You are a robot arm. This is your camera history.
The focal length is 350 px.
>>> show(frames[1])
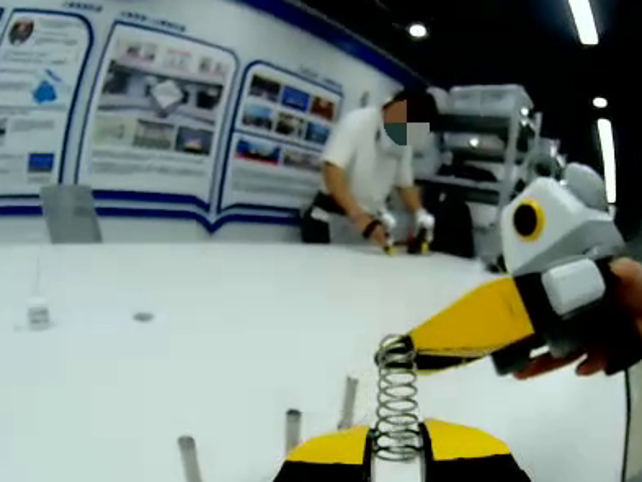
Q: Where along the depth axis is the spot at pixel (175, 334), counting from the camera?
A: ~445 mm
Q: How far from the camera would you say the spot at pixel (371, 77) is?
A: ~3002 mm
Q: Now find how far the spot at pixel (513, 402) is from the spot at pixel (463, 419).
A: ~90 mm
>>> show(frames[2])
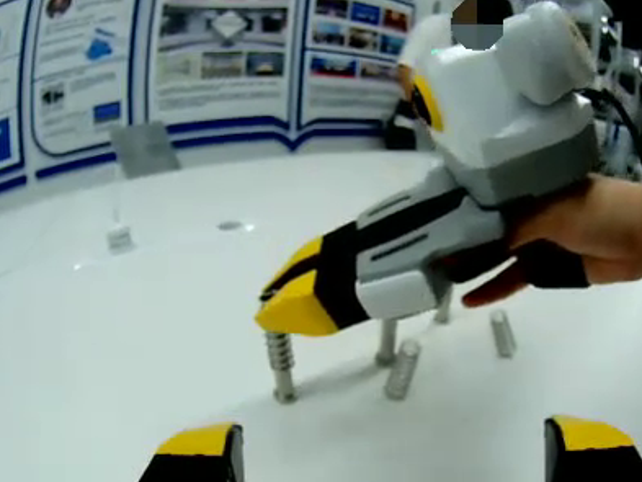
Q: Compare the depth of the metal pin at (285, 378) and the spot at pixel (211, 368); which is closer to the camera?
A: the metal pin at (285, 378)
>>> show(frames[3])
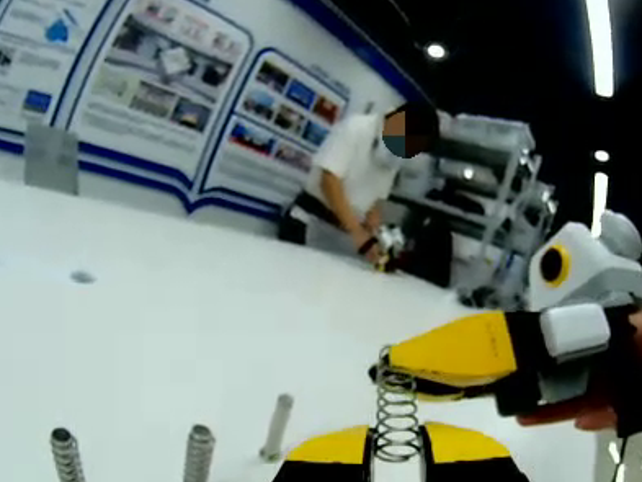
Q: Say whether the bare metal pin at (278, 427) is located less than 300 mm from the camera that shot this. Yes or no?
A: yes
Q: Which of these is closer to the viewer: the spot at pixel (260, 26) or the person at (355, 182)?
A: the person at (355, 182)
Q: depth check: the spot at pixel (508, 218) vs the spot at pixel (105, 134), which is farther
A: the spot at pixel (508, 218)
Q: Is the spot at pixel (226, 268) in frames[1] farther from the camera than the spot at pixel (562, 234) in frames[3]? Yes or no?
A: yes
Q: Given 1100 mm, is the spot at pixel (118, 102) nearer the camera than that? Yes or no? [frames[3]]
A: no
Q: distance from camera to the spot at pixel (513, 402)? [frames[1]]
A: ~344 mm
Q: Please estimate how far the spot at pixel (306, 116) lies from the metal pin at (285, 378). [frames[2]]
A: ~2346 mm
